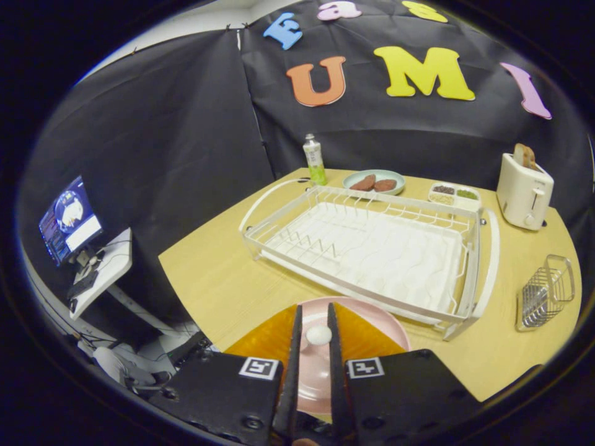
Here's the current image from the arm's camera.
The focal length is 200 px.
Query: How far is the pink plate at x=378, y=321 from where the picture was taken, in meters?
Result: Roughly 0.212 m.
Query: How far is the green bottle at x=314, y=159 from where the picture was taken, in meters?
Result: Roughly 0.613 m.
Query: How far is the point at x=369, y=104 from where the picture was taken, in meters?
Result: Roughly 0.597 m.
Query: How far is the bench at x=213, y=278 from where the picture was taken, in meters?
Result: Roughly 0.402 m.
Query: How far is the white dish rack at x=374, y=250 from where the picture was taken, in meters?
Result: Roughly 0.359 m.
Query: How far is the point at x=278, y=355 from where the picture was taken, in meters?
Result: Roughly 0.078 m.
